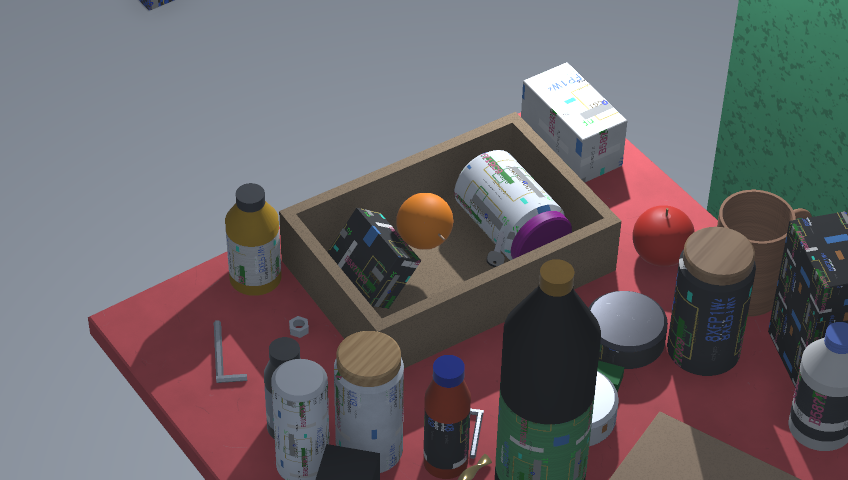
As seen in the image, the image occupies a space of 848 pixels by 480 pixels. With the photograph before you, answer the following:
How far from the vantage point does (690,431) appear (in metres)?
2.101

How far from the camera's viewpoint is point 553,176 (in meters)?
2.299

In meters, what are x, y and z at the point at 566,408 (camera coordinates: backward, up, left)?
(-1.920, -0.153, -0.129)

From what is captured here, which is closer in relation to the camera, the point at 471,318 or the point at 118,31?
the point at 471,318

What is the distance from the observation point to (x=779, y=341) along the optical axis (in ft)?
7.196

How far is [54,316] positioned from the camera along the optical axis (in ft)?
11.305

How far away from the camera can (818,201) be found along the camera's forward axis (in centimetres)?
263.9

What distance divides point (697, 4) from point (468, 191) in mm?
1848

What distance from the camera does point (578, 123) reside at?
2343 mm

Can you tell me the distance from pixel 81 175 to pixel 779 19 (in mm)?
1527

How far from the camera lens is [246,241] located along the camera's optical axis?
219.2 cm

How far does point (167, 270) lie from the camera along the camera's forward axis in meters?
3.521

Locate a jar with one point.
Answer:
(509,204)

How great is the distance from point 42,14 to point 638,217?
1.936 m

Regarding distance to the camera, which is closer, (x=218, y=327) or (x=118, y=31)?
(x=218, y=327)

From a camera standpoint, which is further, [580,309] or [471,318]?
[471,318]

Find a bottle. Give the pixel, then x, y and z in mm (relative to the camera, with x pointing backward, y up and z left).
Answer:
(547, 382), at (-1891, -127, -110)

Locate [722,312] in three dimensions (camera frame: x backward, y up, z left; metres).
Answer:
(-2.104, -0.072, -0.296)

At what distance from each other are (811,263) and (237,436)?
0.592 metres
